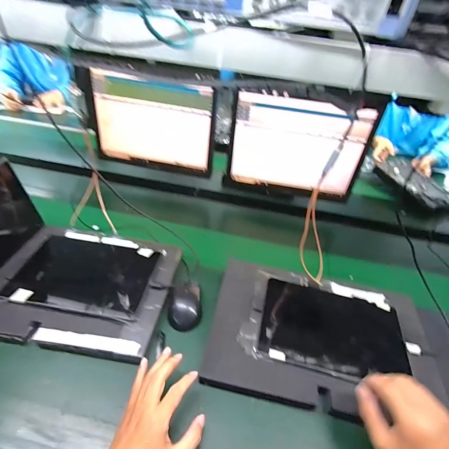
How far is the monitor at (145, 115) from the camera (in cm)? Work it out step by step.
Edge pixels: (74, 81), (217, 104)
Real size ≈ 42.3 cm
Size in pixels = sqrt((217 - 74)^2 + (104 - 81)^2) = 145 px
Focal length ≈ 290 px
Depth = focal length * real size / size in pixels = 290 * 42.3 / 145 = 84.6 cm
